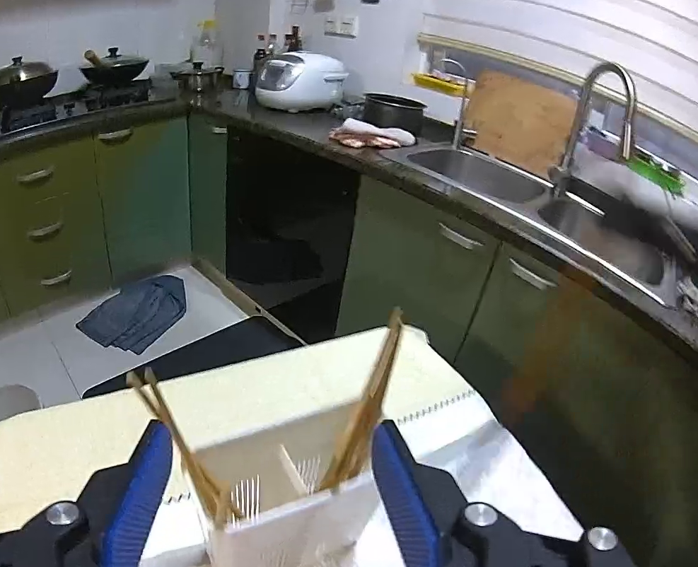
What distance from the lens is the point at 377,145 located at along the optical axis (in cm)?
113.4

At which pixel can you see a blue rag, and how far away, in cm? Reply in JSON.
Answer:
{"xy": [138, 322], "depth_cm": 155.5}

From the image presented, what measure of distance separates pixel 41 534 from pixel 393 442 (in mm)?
81

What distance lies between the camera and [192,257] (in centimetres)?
190.8

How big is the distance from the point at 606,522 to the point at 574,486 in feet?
0.460

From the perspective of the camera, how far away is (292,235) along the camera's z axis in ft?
4.443

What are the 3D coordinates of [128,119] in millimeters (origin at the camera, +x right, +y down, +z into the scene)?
(-768, -617, 1354)

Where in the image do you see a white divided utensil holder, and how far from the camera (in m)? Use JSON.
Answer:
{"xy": [297, 530], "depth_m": 0.247}

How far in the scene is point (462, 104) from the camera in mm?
1320

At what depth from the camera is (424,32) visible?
4.619 ft

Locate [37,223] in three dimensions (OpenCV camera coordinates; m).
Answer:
(-1.092, -0.243, 1.253)

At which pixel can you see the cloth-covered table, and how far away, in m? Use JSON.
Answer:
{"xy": [49, 445], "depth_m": 0.359}

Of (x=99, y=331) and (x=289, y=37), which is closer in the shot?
(x=99, y=331)

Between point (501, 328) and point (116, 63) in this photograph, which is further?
point (116, 63)

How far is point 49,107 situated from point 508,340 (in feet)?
5.531

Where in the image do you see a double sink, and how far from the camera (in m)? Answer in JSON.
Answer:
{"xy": [481, 180], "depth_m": 1.070}

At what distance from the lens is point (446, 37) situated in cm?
136.3

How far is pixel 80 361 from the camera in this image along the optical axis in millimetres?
1333

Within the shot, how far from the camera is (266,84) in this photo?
4.510 ft

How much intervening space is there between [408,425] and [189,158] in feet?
4.929

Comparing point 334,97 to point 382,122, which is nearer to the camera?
point 382,122
